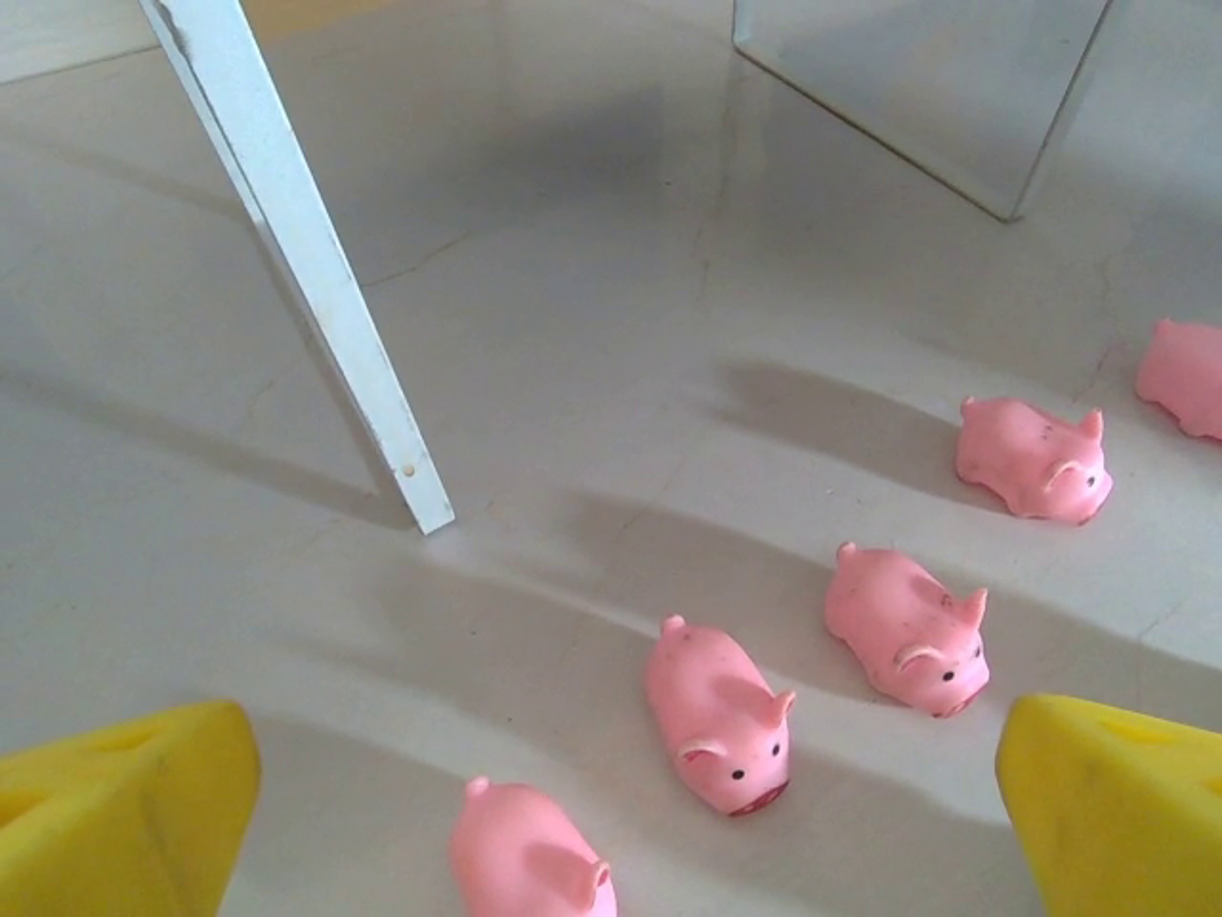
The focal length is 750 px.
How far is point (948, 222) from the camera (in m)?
0.33
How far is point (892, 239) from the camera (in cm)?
32.5
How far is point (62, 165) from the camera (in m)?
0.39
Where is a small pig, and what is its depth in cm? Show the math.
Position in the image: (722, 725)
Opposite edges: (649, 659), (787, 780)
Apparent size = √((787 - 649)² + (780 - 659)²) = 184 px
Physical size ≈ 4.4 cm
Distance = focal length · physical size / apparent size = 750 · 4.4 / 184 = 17.9 cm
